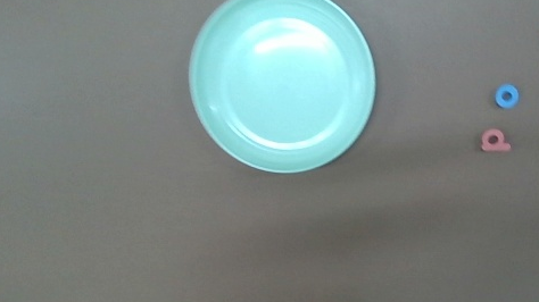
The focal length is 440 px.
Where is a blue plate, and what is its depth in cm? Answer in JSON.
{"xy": [282, 70], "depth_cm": 48.4}
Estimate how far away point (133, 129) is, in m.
0.511
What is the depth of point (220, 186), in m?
0.524
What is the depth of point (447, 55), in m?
0.482
